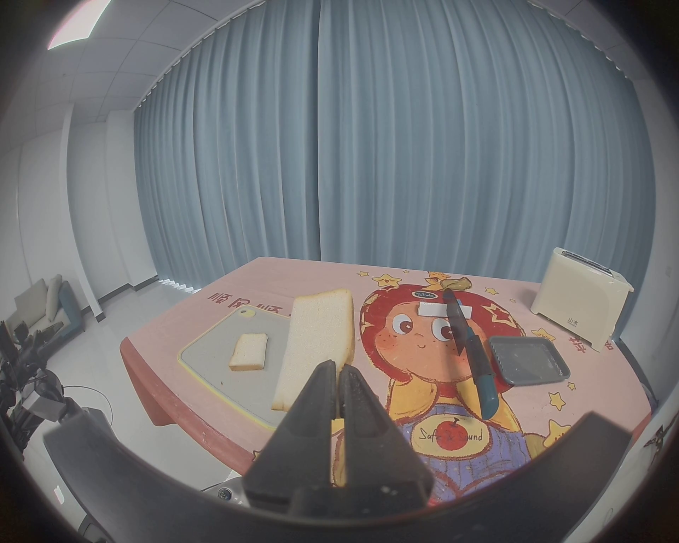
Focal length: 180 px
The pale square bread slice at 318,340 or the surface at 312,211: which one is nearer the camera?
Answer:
The pale square bread slice at 318,340.
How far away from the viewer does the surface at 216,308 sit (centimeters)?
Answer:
39.5 cm.
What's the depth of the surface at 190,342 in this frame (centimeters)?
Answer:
28.2 cm.
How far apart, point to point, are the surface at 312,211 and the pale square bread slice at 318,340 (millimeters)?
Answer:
1089 mm.
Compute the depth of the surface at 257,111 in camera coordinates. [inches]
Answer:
36.2 in.
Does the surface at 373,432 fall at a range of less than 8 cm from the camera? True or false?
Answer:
True.
